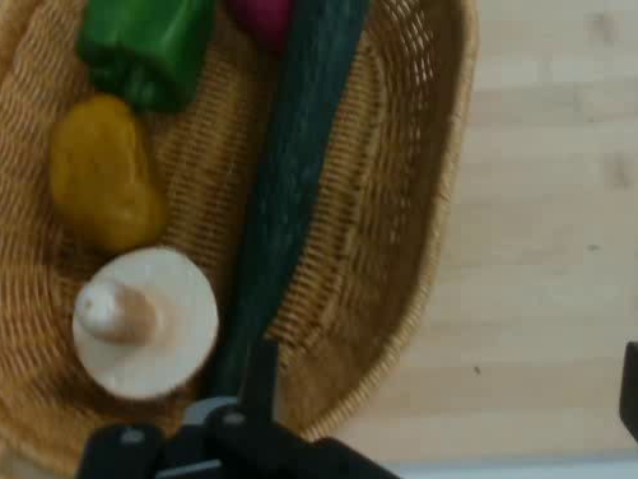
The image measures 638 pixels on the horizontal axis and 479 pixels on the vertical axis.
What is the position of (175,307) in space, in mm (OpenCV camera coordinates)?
(-72, 34, 389)

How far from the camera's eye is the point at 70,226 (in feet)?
1.361

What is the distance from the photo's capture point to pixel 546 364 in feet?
1.369

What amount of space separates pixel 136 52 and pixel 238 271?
132 mm

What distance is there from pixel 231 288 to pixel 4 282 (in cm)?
12.6

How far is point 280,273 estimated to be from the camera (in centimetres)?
40.9

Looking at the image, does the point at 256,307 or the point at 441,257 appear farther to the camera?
the point at 441,257

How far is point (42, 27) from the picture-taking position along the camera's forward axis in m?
0.455

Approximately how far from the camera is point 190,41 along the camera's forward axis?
1.442 ft

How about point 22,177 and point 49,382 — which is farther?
point 22,177

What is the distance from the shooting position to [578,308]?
0.426 m

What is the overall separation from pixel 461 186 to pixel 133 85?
0.199 meters

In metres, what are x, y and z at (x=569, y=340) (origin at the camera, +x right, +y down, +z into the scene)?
(0.136, 0.055, 0.421)

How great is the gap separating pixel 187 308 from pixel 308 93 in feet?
0.422

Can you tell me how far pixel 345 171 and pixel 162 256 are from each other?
121 mm

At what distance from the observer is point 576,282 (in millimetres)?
432

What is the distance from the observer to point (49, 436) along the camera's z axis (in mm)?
388

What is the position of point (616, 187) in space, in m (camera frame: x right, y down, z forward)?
(0.173, -0.030, 0.449)

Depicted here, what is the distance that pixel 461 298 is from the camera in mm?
432

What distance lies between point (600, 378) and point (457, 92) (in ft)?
0.559

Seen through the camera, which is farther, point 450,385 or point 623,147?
point 623,147
